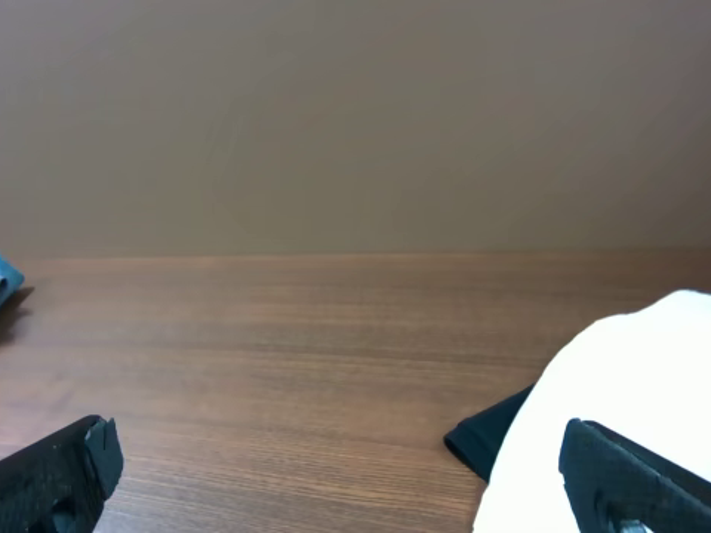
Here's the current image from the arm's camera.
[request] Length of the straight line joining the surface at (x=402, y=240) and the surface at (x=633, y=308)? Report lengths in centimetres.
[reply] 27.1
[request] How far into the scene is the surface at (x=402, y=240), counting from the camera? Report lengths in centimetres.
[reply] 62.4
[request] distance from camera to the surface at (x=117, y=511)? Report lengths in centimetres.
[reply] 31.1
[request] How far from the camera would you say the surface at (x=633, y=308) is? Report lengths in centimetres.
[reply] 45.7
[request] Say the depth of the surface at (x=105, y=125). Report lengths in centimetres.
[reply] 63.4
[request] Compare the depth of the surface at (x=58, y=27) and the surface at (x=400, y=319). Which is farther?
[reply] surface at (x=58, y=27)
